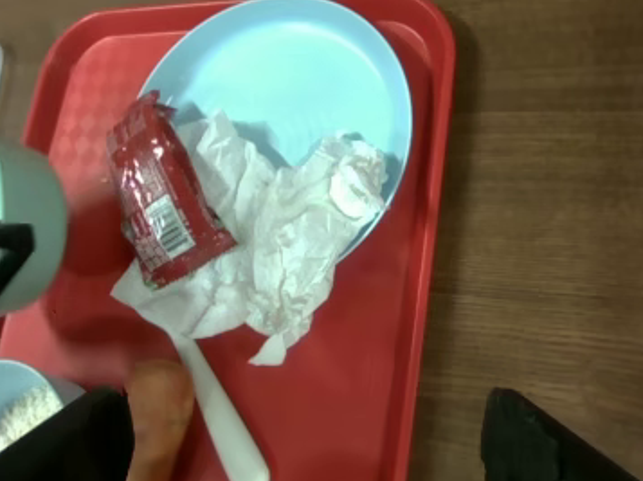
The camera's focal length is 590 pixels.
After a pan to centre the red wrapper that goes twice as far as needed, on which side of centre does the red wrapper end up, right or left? right
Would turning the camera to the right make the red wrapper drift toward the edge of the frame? yes
